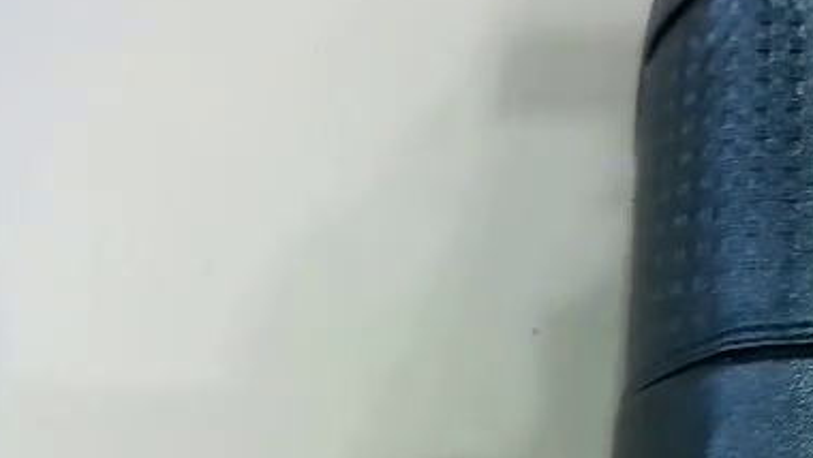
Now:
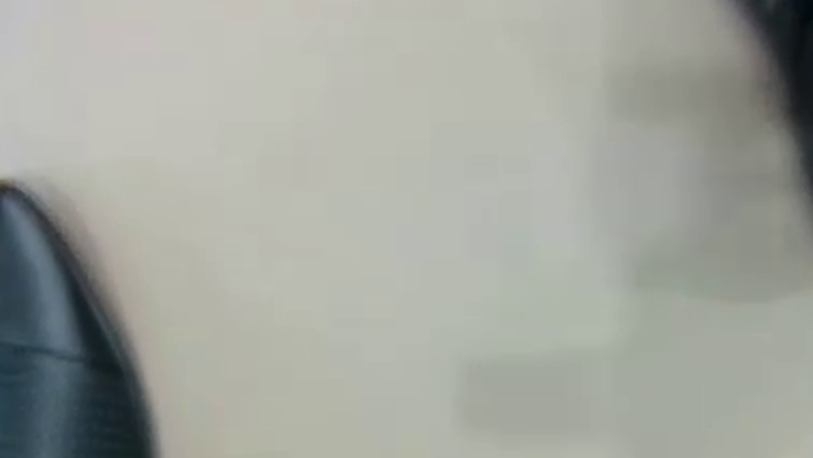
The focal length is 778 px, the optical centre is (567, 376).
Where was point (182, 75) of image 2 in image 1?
[281, 260]
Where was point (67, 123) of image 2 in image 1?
[73, 246]
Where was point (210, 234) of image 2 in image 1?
out of view
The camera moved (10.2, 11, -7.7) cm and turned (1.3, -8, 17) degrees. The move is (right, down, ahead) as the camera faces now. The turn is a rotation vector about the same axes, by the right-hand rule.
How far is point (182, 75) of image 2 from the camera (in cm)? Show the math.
In image 1: (281, 260)
Lens distortion: too large to triangulate
Depth: about 26.1 cm
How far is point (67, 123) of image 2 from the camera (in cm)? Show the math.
In image 1: (73, 246)
Lens distortion: too large to triangulate
Depth: about 26.3 cm
